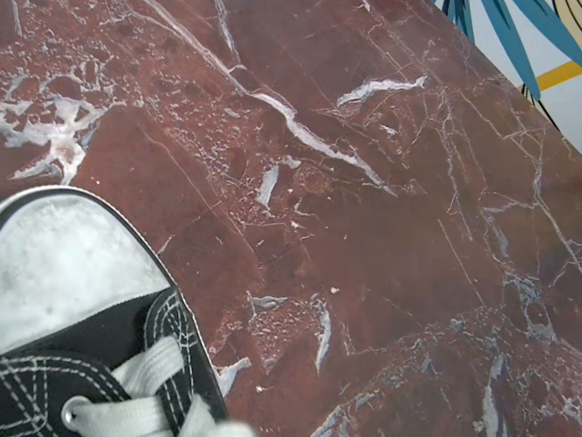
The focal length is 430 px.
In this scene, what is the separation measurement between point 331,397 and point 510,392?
5.09 inches

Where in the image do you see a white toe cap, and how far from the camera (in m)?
(56, 267), 0.124 m

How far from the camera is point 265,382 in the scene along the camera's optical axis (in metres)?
0.196

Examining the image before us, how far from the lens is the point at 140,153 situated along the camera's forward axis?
219 millimetres

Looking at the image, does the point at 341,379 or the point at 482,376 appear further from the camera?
the point at 482,376

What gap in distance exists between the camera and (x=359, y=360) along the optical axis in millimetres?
235

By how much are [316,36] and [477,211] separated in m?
0.173

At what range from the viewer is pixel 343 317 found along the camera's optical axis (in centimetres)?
24.3

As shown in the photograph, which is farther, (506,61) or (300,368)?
(506,61)

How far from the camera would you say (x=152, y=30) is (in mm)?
272

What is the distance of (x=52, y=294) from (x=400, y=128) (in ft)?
1.002

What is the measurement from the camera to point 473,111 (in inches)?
17.95

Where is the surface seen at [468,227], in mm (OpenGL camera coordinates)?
(117, -9, -354)

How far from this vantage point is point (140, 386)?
0.392 feet

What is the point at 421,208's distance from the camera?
334 mm

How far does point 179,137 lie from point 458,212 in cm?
21.4

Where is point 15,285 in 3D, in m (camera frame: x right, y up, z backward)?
(-0.084, -0.019, -0.115)
